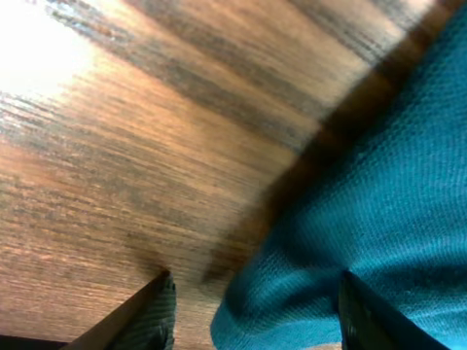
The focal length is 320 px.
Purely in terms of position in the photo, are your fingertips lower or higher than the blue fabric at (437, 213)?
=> lower
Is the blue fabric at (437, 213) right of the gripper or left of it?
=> right
